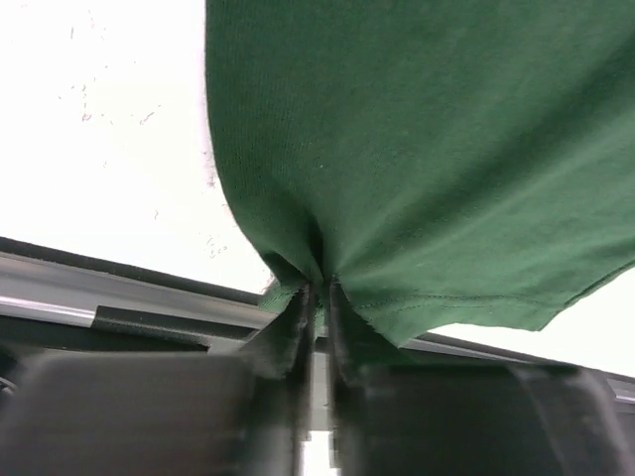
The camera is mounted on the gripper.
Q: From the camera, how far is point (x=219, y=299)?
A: Point (x=219, y=299) sits about 15.6 cm away.
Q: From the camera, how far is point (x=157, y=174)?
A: Point (x=157, y=174) sits about 10.5 cm away.
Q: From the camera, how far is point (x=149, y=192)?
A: Point (x=149, y=192) sits about 11.0 cm away.
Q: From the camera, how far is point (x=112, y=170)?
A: Point (x=112, y=170) sits about 10.2 cm away.
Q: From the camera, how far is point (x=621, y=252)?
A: Point (x=621, y=252) sits about 17.6 cm away.
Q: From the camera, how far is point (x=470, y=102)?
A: Point (x=470, y=102) sits about 10.7 cm away.
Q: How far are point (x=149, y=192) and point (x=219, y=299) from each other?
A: About 6.0 cm.
